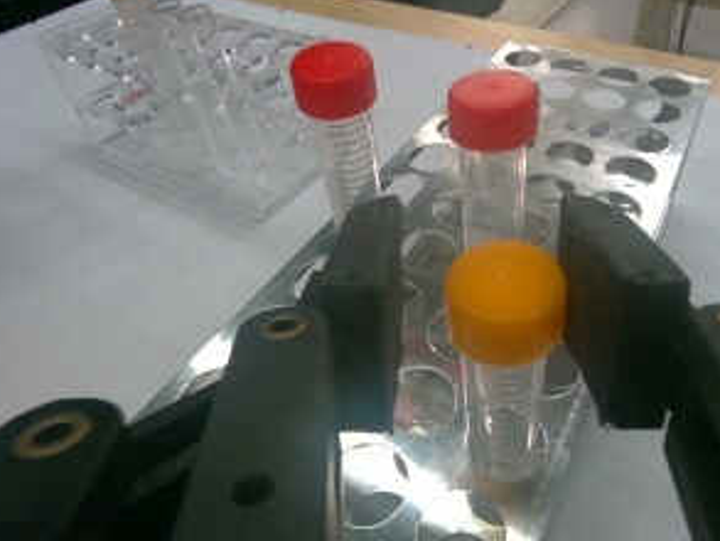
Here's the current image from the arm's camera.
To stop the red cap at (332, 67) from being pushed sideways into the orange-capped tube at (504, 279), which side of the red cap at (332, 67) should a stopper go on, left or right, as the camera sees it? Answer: right
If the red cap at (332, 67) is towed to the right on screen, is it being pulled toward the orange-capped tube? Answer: yes
